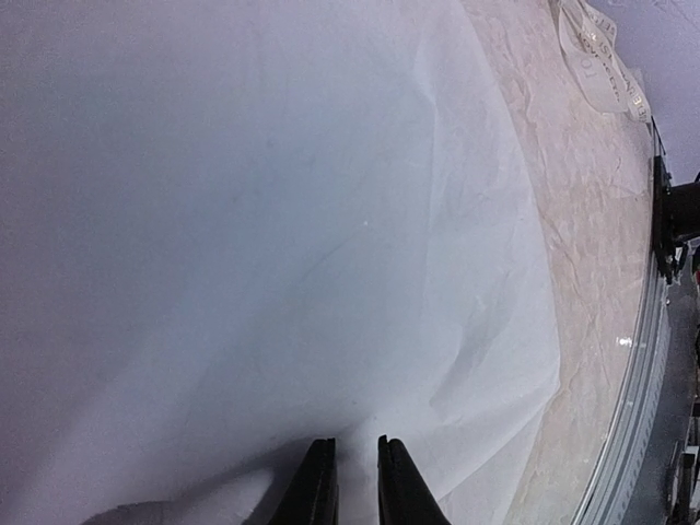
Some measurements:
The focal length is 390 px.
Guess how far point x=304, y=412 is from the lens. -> 9 cm
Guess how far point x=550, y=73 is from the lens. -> 22 cm
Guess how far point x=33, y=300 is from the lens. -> 6 cm
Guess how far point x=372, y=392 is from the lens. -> 11 cm
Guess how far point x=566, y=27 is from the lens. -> 26 cm
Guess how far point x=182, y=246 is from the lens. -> 8 cm
